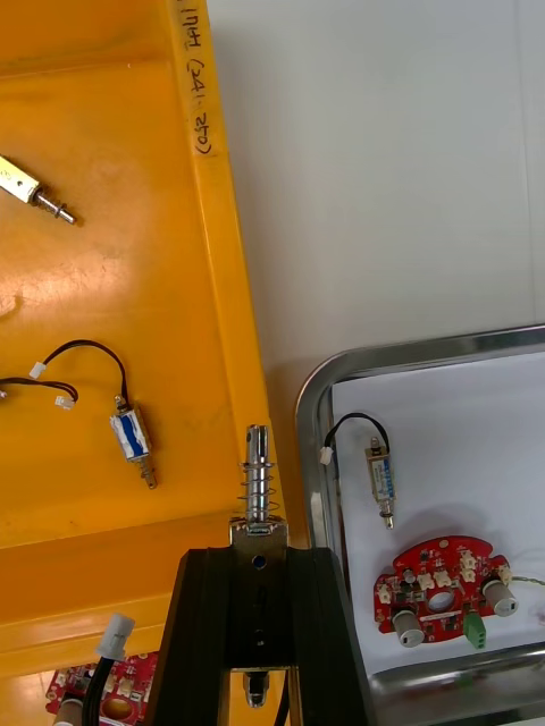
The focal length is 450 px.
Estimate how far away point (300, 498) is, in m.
0.284
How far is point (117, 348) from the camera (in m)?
0.263
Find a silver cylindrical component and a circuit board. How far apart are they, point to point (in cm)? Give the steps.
Silver cylindrical component: pixel (408, 626), depth ≈ 28.3 cm
Circuit board: pixel (442, 583), depth ≈ 28.3 cm
Gap in the image plane ≈ 3.5 cm
Depth gap = 28.3 − 28.3 = 0.0 cm
Straight-line distance = √(gap in the image plane² + depth gap²) = √(3.5² + 0.0²) = 3.5 cm
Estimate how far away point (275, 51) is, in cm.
25.0
